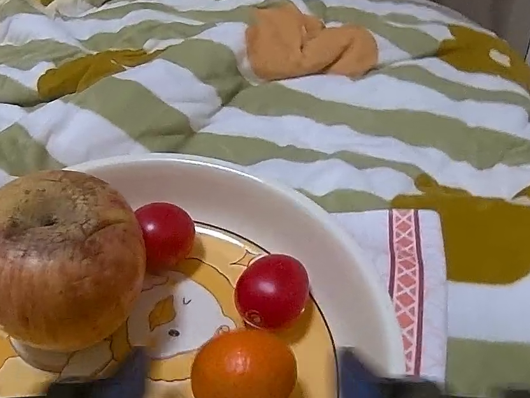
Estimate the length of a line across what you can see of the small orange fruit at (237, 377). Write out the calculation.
Real size ~ 3.3 cm
Opposite edges: (191, 380), (296, 375)
Size in the image = sqrt((296 - 191)**2 + (380 - 375)**2) = 105 px
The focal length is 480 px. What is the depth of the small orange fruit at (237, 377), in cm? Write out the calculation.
Depth = focal length * real size / size in the image = 480 * 3.3 / 105 = 15.1 cm
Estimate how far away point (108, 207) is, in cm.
16.8
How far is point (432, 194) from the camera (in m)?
0.454
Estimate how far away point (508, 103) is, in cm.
62.8
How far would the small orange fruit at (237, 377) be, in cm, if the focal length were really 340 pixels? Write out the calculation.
Depth = focal length * real size / size in the image = 340 * 3.3 / 105 = 10.7 cm
